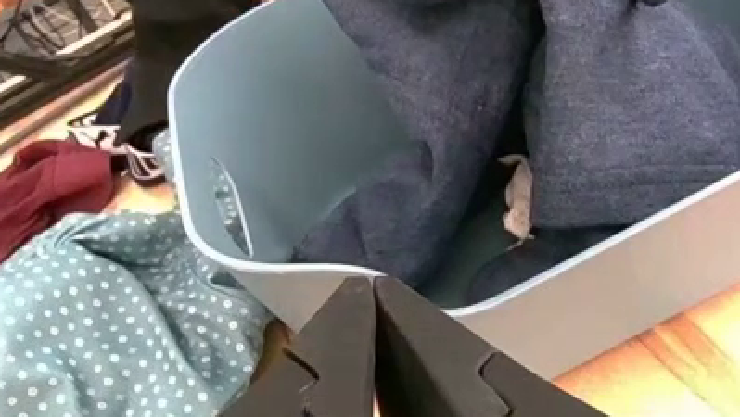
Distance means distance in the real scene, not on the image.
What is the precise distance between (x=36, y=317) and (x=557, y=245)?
0.221 meters

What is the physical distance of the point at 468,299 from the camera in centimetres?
26.1

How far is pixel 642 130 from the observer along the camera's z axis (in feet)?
0.688

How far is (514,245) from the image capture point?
0.879 feet

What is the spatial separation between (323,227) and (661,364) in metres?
0.149

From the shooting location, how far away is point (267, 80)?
0.296 meters

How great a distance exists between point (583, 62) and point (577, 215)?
0.168ft

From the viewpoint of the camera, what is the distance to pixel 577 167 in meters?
0.207

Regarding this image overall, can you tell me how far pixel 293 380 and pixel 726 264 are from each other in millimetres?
197

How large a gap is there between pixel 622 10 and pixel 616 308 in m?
0.098

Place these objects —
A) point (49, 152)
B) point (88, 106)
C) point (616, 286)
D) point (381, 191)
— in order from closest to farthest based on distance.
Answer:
point (616, 286), point (381, 191), point (49, 152), point (88, 106)

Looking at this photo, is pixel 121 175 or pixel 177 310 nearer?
pixel 177 310

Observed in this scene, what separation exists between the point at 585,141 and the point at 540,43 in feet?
0.130

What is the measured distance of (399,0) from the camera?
0.685 ft

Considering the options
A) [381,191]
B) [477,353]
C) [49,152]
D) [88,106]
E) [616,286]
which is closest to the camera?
[477,353]

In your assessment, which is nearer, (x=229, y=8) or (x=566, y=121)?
(x=566, y=121)

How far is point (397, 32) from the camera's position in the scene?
22.2 cm

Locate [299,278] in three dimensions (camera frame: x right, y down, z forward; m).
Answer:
(-0.019, 0.019, 0.160)

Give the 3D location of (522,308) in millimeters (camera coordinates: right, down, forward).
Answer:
(44, 29, 178)

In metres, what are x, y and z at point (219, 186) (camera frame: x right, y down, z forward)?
(-0.063, -0.009, 0.249)

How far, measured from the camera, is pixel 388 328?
0.089m

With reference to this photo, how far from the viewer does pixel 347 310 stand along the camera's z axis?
0.291 ft
